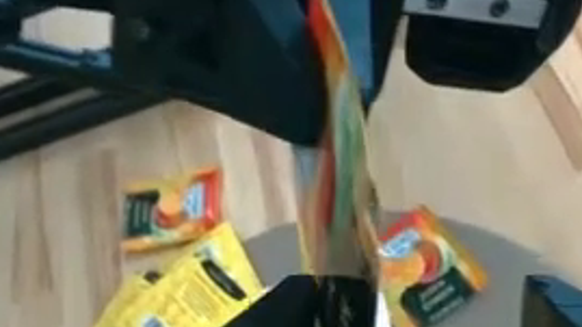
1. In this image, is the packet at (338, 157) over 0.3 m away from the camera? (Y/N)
N
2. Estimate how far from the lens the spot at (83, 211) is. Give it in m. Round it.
0.57
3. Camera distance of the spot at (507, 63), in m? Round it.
0.22
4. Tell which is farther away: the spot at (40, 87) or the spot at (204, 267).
spot at (40, 87)
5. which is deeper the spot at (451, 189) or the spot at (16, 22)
spot at (451, 189)
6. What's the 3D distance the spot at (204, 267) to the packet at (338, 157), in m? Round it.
0.39
